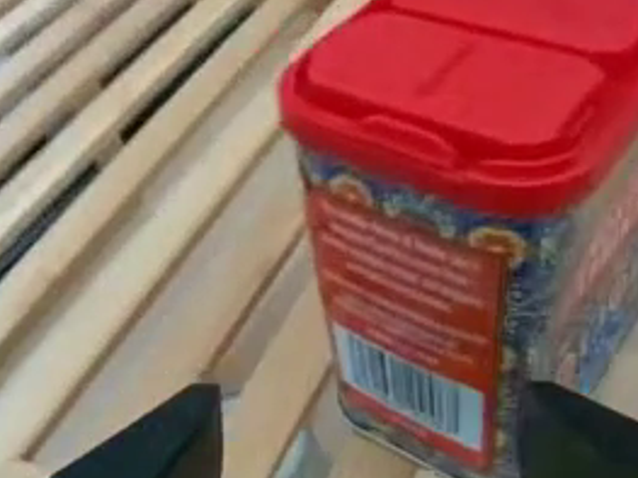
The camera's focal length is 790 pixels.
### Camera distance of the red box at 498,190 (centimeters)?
roughly 10.6 centimeters

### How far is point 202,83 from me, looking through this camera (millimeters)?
roughly 285 millimeters

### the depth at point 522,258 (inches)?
roughly 4.5 inches

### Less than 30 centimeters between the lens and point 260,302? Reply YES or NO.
YES

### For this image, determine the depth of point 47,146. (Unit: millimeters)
roughly 268 millimeters

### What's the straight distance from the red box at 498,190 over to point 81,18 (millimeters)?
roughly 263 millimeters

